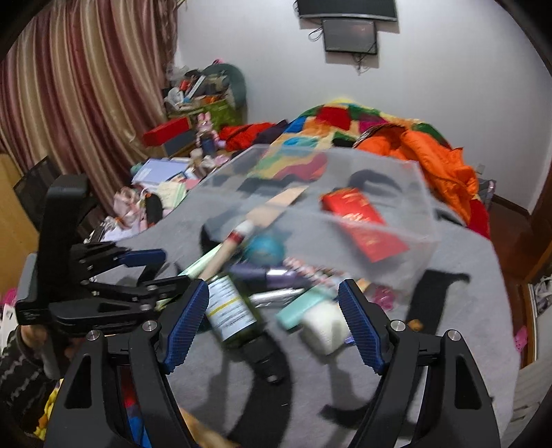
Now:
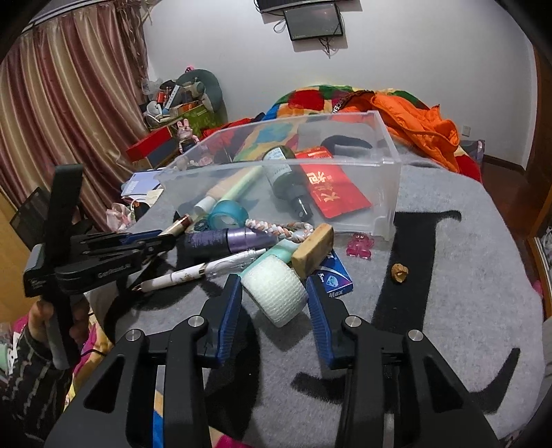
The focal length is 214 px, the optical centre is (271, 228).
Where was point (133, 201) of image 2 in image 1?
[144, 188]
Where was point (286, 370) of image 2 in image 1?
[315, 401]
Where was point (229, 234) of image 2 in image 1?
[268, 273]
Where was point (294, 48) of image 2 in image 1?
[326, 59]
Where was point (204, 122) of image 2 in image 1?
[224, 117]
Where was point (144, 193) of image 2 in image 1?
[156, 183]
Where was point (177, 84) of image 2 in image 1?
[202, 75]
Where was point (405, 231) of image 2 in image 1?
[423, 287]
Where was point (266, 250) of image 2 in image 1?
[305, 291]
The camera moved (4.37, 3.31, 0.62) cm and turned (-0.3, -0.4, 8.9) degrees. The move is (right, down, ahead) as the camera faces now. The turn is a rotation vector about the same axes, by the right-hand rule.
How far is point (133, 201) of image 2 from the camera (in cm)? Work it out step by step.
Match in image 1: (144, 188)
Lens distortion: too large to triangulate
Estimated depth: about 79.9 cm
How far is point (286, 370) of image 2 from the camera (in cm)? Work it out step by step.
Match in image 1: (315, 401)
Lens distortion: too large to triangulate
Estimated depth: about 11.0 cm
